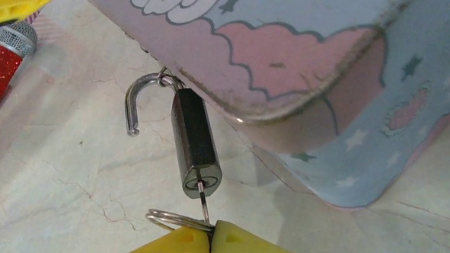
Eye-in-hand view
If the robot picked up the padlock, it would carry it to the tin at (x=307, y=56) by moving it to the right in the frame.
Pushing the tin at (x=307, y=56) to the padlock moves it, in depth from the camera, farther
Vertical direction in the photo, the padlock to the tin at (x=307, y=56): up.
